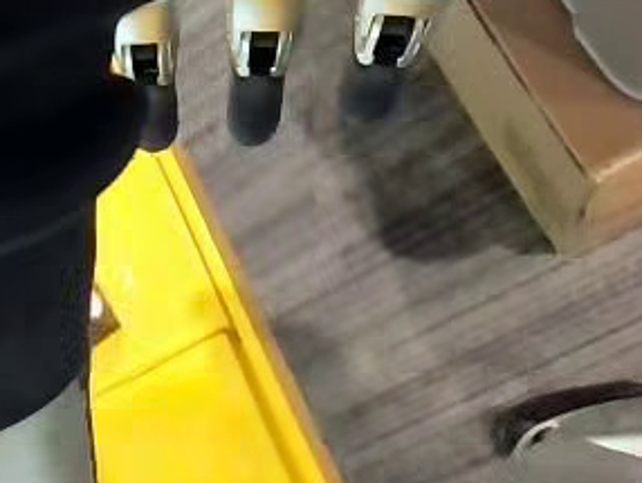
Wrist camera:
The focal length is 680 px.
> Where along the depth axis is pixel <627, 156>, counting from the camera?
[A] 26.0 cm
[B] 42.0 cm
B
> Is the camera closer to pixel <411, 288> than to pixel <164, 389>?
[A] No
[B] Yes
A
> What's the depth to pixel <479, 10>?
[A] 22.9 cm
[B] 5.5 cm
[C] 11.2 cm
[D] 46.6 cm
D
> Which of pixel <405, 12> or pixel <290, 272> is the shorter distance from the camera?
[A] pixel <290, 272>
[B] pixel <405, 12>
B
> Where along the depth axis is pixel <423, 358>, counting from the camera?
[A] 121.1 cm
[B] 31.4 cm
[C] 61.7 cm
C
